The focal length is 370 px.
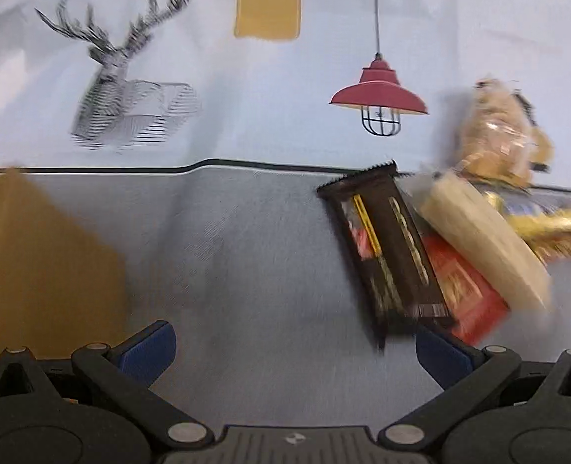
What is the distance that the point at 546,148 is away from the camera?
0.869 feet

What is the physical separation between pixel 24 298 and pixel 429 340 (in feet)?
0.533

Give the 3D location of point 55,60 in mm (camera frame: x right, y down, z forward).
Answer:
(-256, -189, 320)

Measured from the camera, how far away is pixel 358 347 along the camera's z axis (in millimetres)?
215

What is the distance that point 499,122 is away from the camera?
0.754 ft

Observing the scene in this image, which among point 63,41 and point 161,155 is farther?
point 63,41

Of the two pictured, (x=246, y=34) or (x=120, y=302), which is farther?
(x=246, y=34)

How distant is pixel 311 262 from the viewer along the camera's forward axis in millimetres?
237

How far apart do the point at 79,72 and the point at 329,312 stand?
33.4 cm

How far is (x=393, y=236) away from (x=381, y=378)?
0.288 feet

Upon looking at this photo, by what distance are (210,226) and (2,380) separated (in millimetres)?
187

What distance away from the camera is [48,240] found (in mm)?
150

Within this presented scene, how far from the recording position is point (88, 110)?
0.297 metres

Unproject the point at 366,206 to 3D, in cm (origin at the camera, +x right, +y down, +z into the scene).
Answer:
(5.2, -1.6, 23.2)

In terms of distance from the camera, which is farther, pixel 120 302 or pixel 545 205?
pixel 545 205

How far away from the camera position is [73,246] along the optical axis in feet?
0.568

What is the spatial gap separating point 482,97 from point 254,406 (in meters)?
0.268

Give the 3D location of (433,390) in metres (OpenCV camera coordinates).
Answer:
(0.091, 0.098, 0.201)

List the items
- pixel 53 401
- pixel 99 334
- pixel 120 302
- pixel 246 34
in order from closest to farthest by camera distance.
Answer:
pixel 53 401, pixel 99 334, pixel 120 302, pixel 246 34

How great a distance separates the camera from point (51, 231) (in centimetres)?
15.3

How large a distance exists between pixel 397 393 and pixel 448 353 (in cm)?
11.2

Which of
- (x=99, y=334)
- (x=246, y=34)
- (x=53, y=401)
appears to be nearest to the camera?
(x=53, y=401)

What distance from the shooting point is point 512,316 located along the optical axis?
215mm
